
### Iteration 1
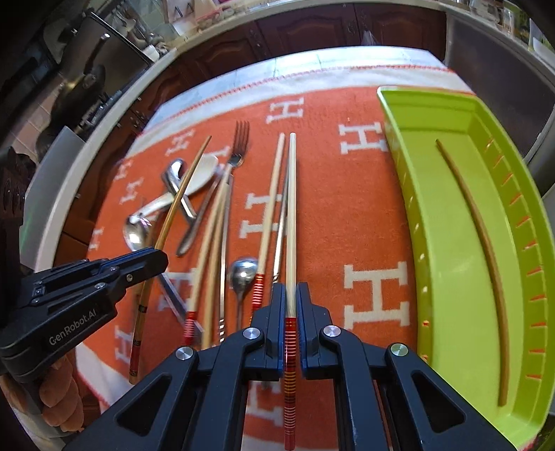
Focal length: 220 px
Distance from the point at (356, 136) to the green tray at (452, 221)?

approximately 4.7 inches

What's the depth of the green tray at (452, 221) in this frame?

approximately 5.0 inches


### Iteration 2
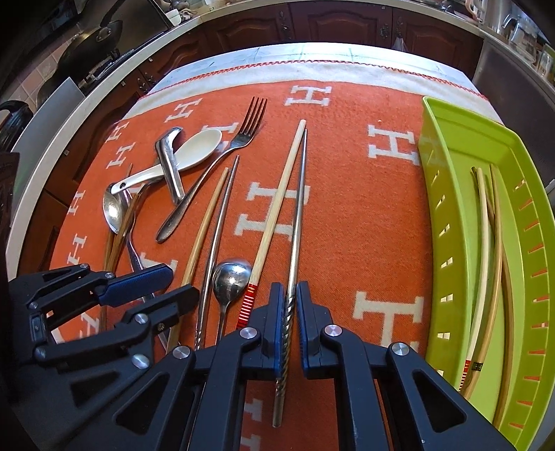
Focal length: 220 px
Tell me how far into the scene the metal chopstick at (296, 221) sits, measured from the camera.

approximately 5.7 inches


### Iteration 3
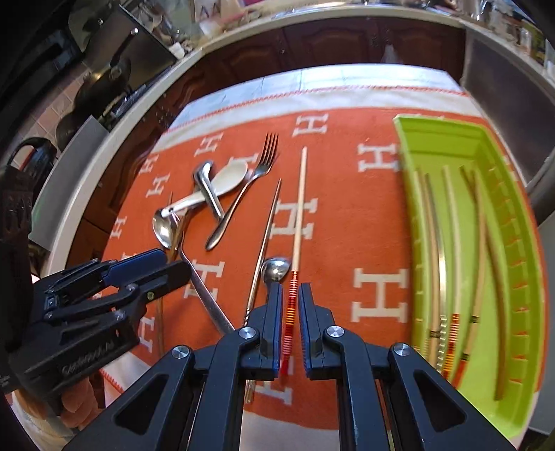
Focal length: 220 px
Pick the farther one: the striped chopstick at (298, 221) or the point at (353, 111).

the point at (353, 111)


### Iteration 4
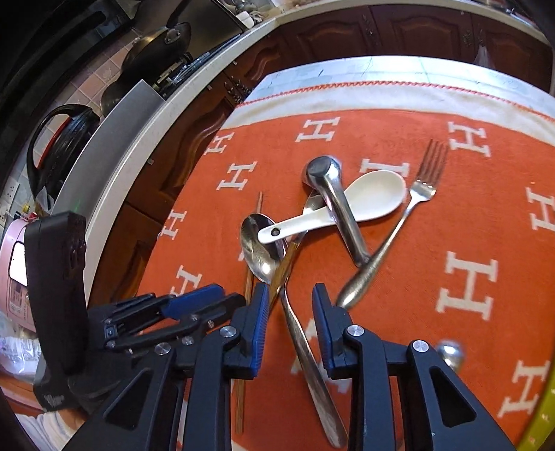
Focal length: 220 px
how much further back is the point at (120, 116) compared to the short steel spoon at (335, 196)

approximately 6.0 inches

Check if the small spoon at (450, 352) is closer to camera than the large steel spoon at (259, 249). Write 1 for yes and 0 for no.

1

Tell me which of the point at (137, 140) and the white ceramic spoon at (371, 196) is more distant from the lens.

the point at (137, 140)

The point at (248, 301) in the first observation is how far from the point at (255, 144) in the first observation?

approximately 6.6 inches

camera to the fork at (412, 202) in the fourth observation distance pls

approximately 5.7 inches

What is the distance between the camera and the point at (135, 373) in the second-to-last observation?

approximately 7.3 inches

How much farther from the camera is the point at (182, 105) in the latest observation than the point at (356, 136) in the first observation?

7.3 inches

